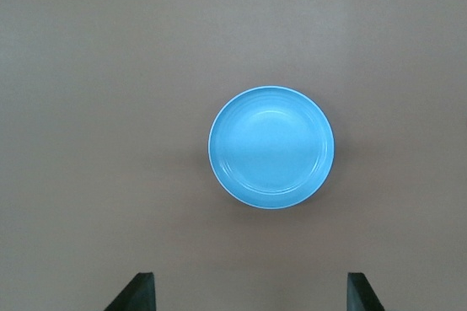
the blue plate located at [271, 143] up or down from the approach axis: up
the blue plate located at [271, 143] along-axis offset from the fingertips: 14 inches
